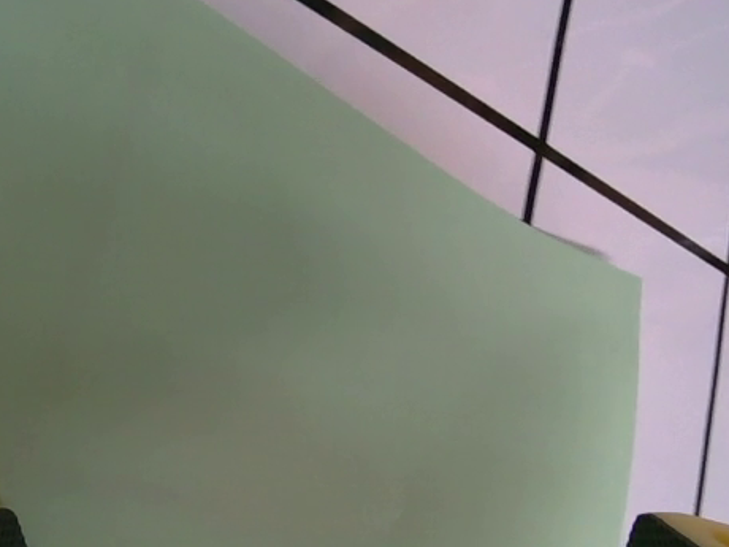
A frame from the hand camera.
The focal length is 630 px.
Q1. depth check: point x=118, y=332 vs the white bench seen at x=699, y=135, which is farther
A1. The white bench seen at x=699, y=135

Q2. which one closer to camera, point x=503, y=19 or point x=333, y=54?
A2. Point x=333, y=54

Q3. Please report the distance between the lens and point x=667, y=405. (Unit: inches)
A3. 7.7 inches

